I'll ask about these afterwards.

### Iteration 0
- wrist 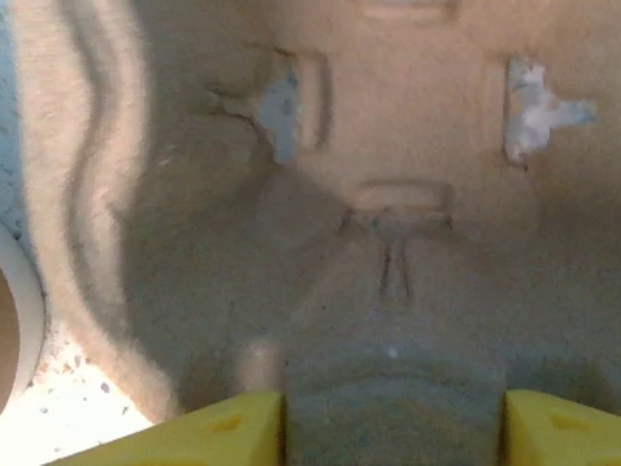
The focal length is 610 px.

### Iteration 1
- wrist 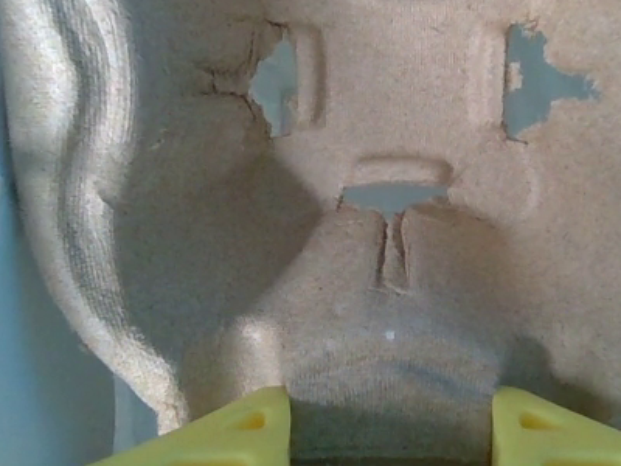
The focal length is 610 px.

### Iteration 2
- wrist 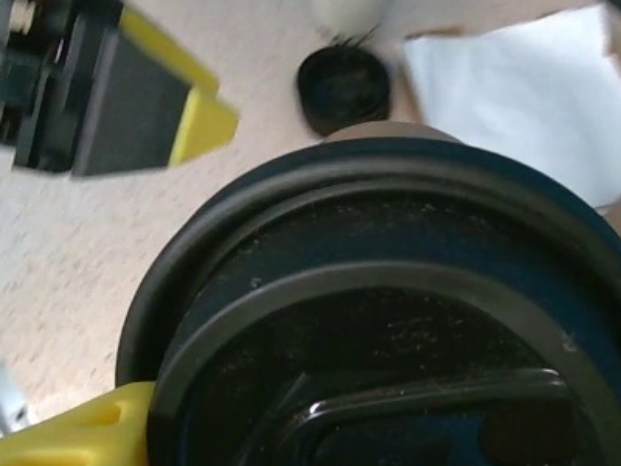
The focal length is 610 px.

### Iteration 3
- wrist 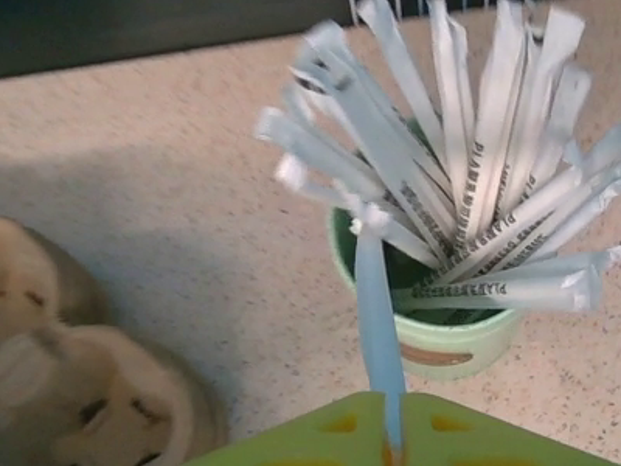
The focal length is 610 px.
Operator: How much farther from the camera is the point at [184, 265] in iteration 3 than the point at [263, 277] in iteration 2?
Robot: 382mm
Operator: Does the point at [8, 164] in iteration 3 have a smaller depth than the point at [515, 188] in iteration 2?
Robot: Nope
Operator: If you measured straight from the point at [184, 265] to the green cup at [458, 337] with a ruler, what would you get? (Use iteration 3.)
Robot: 252mm
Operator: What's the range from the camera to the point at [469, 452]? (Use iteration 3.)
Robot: 71mm
